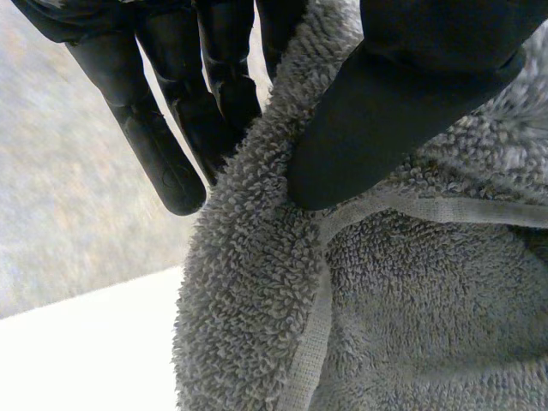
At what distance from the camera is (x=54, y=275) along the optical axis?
59.8 cm

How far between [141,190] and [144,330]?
0.859 ft

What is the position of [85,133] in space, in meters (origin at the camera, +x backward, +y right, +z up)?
(-0.581, -0.327, 0.126)

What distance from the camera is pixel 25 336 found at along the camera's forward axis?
0.513 meters

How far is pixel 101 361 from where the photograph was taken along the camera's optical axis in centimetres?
43.4

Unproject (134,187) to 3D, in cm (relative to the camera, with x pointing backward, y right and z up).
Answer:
(-62.5, -26.0, 3.3)

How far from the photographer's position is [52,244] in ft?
1.934

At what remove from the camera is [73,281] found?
24.02 inches

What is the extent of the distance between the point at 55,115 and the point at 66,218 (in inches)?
7.01

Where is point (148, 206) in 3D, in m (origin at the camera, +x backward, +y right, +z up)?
(-0.639, -0.238, -0.003)

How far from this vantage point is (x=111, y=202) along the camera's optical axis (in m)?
0.614

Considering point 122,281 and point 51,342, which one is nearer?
point 51,342

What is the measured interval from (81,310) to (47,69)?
1.322 feet

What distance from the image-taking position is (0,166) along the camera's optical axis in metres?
0.545

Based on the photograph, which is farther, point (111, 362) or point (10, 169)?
point (10, 169)

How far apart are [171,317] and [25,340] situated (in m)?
0.220

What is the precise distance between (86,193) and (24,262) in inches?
6.19

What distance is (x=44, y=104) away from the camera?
553 millimetres

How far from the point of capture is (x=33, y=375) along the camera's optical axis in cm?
42.5

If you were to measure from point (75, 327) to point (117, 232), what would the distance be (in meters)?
0.178

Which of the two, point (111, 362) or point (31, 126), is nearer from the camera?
point (111, 362)
